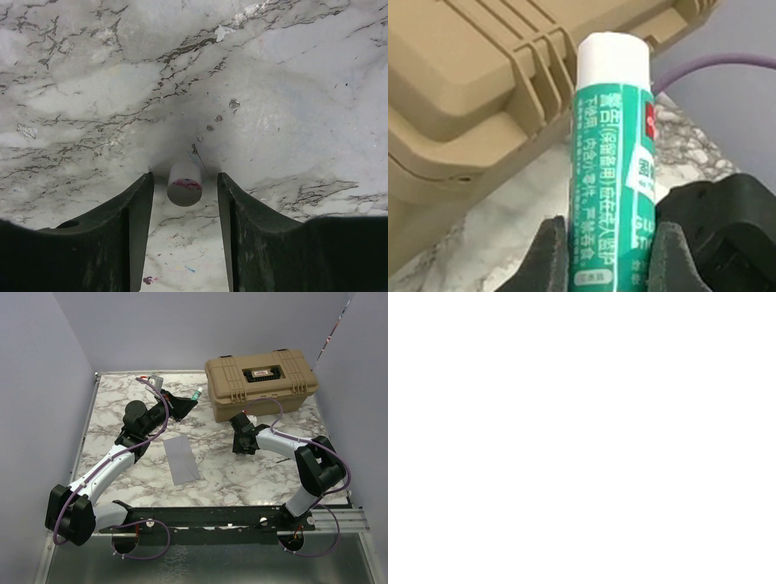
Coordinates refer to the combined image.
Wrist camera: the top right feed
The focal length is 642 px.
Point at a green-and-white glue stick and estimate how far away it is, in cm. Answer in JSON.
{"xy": [610, 177], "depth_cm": 13.5}
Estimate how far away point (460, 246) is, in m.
0.514
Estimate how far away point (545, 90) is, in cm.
36.4
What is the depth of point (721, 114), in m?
0.850
